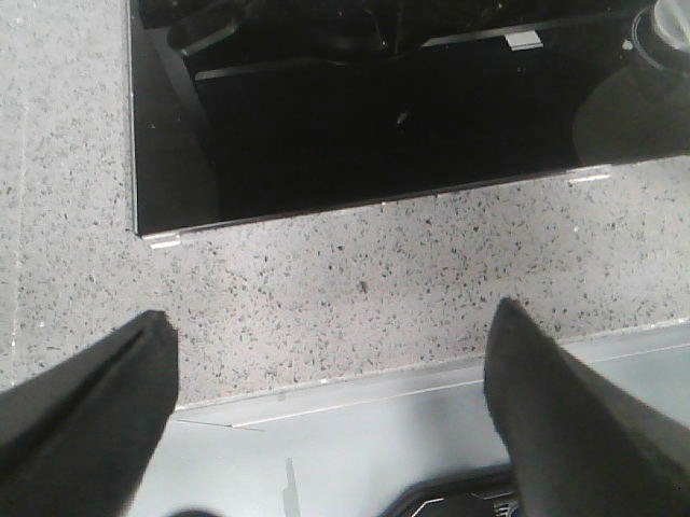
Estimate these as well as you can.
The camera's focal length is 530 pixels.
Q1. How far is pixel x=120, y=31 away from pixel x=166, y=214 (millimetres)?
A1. Approx. 129mm

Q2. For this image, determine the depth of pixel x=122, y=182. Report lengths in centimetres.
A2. Approx. 28.4cm

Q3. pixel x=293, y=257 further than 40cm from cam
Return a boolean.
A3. False

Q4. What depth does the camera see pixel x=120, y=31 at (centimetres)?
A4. Approx. 32.0cm

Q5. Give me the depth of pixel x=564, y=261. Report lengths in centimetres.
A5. Approx. 26.3cm

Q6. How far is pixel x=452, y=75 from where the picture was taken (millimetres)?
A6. Approx. 301mm

